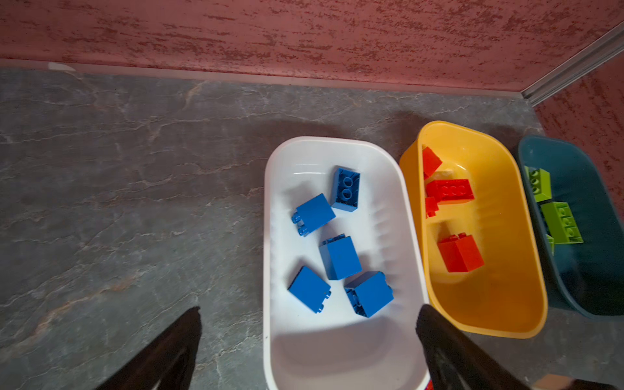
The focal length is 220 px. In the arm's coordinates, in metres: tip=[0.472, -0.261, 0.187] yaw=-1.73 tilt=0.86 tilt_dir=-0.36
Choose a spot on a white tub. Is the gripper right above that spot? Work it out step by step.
White tub: at (330, 350)
Going straight down, the gripper lands at: (274, 299)
Error right in the picture ≈ 0.065 m
Error up in the picture ≈ -0.050 m
Picture right, in the arm's axes = (cos(yaw), sin(yaw)) = (cos(-1.73), sin(-1.73)) = (-0.159, -0.987)
Picture up, in the arm's axes = (-sin(yaw), cos(yaw)) = (0.987, -0.159)
Move = error right × picture right + error up × picture up = 0.065 × (-0.159, -0.987) + (-0.050) × (0.987, -0.159) = (-0.060, -0.056) m
New position = tip + move = (0.472, -0.261) + (-0.060, -0.056) = (0.412, -0.317) m
Length of the move = √((-0.060)² + (-0.056)²) = 0.082 m
Lined up (within 0.02 m)? 0.082 ≥ 0.02, so no
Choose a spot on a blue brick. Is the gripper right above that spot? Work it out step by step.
Blue brick: at (341, 260)
Going straight down, the gripper lands at: (274, 299)
Error right in the picture ≈ 0.070 m
Error up in the picture ≈ 0.037 m
Picture right, in the arm's axes = (cos(yaw), sin(yaw)) = (cos(-1.73), sin(-1.73)) = (-0.159, -0.987)
Picture up, in the arm's axes = (-sin(yaw), cos(yaw)) = (0.987, -0.159)
Move = error right × picture right + error up × picture up = 0.070 × (-0.159, -0.987) + 0.037 × (0.987, -0.159) = (0.025, -0.075) m
New position = tip + move = (0.472, -0.261) + (0.025, -0.075) = (0.497, -0.336) m
Length of the move = √(0.025² + (-0.075)²) = 0.079 m
Lined up (within 0.02 m)? 0.079 ≥ 0.02, so no
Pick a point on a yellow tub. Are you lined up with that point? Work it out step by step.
Yellow tub: at (492, 301)
Going straight down, the gripper lands at: (274, 299)
Error right in the picture ≈ 0.290 m
Error up in the picture ≈ -0.007 m
Picture right, in the arm's axes = (cos(yaw), sin(yaw)) = (cos(-1.73), sin(-1.73)) = (-0.159, -0.987)
Picture up, in the arm's axes = (-sin(yaw), cos(yaw)) = (0.987, -0.159)
Move = error right × picture right + error up × picture up = 0.290 × (-0.159, -0.987) + (-0.007) × (0.987, -0.159) = (-0.053, -0.285) m
New position = tip + move = (0.472, -0.261) + (-0.053, -0.285) = (0.419, -0.546) m
Length of the move = √((-0.053)² + (-0.285)²) = 0.290 m
Lined up (within 0.02 m)? 0.290 ≥ 0.02, so no
